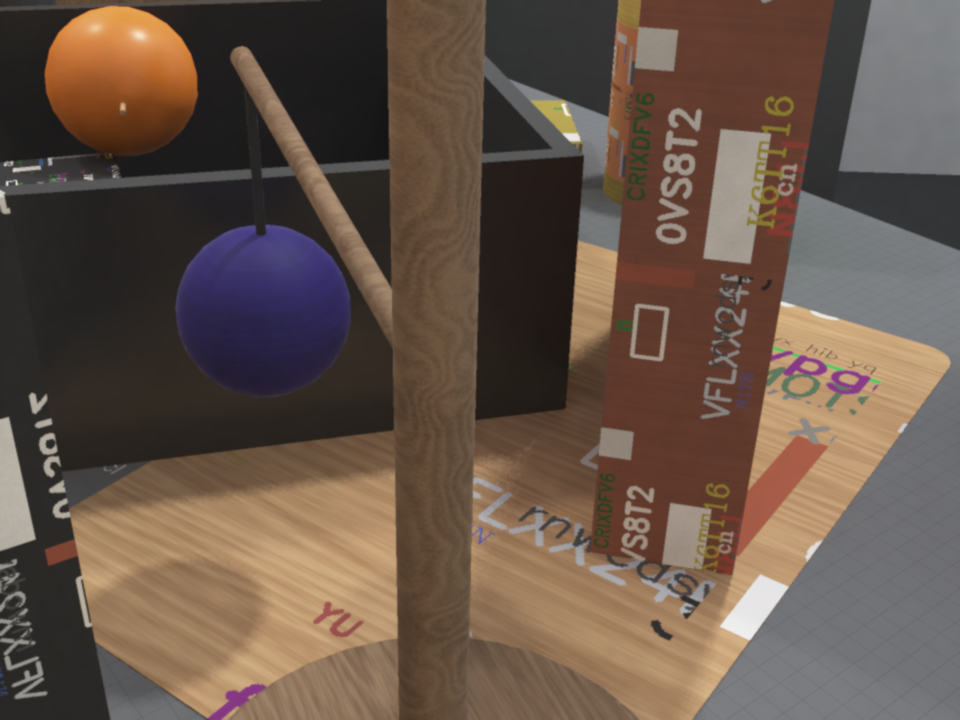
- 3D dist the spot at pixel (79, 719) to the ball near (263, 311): 15.3 cm.
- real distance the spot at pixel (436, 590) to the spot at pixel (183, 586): 18.0 cm.
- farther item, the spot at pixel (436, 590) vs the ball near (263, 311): The ball near (263, 311).
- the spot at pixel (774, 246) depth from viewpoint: 34.8 cm.
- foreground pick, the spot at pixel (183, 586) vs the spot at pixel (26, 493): The spot at pixel (26, 493).
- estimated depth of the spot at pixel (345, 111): 71.4 cm.
